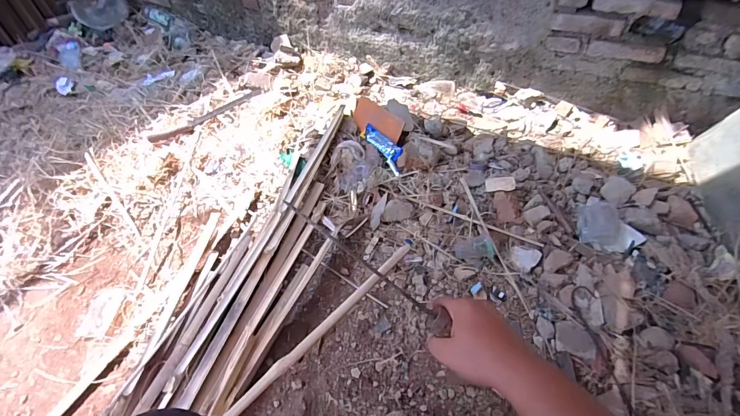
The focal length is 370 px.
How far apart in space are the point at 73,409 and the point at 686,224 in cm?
152.7

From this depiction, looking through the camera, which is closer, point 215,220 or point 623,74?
point 215,220

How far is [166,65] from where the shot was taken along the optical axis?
1483mm

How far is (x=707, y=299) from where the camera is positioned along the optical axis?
84.6cm

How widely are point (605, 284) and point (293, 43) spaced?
138.2 cm

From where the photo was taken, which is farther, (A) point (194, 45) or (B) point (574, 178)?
(A) point (194, 45)

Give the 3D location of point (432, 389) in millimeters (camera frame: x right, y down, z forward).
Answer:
(130, 376, 772)

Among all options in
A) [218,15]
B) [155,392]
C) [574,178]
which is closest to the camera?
[155,392]

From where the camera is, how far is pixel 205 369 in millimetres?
755

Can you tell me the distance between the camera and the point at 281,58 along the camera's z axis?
1.452 metres

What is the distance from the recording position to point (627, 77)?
4.007 feet

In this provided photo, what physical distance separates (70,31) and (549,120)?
2007 millimetres

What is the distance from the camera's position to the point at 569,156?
3.831ft

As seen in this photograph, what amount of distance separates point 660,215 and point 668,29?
613 mm

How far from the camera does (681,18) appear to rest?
114.2 centimetres

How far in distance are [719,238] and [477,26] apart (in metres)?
0.931

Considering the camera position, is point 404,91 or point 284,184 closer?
point 284,184

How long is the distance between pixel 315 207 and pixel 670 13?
1.157 m

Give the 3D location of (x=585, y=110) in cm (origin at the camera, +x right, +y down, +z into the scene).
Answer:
(76.5, -34.8, 132.0)

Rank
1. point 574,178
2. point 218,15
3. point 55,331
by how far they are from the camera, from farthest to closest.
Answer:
point 218,15 → point 574,178 → point 55,331

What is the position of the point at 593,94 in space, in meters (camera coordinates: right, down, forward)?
(0.771, -0.392, 1.285)

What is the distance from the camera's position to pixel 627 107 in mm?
1276

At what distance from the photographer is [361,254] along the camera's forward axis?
3.199ft
